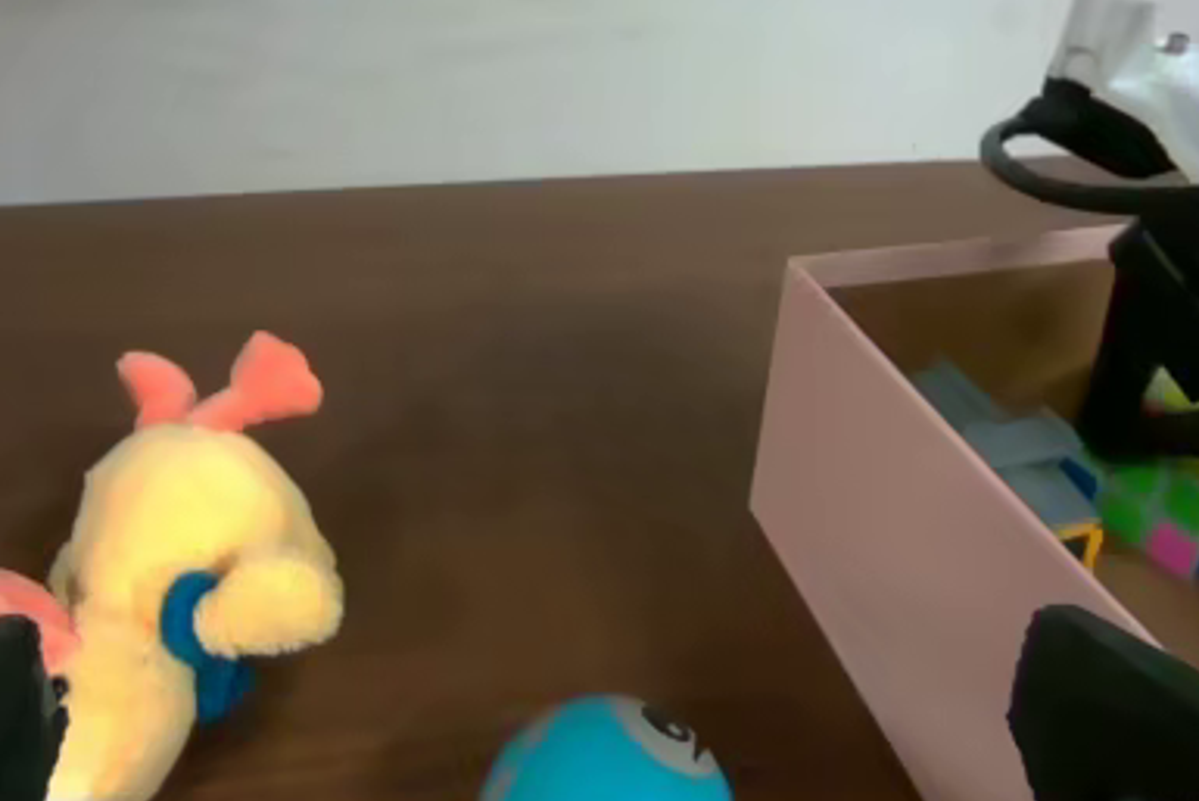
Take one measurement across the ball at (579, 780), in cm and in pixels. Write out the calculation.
Physical size ≈ 5.1 cm
Edges: (487, 780), (724, 780)
Apparent size = 724 − 487 = 237 px
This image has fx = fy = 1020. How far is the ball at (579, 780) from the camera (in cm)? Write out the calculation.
Depth = focal length × physical size ÷ apparent size = 1020 × 5.1 ÷ 237 = 21.9 cm
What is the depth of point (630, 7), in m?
0.599
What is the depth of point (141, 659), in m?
0.255
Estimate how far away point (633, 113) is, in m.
0.631
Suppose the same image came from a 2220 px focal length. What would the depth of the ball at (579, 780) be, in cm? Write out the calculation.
Depth = focal length × physical size ÷ apparent size = 2220 × 5.1 ÷ 237 = 47.8 cm
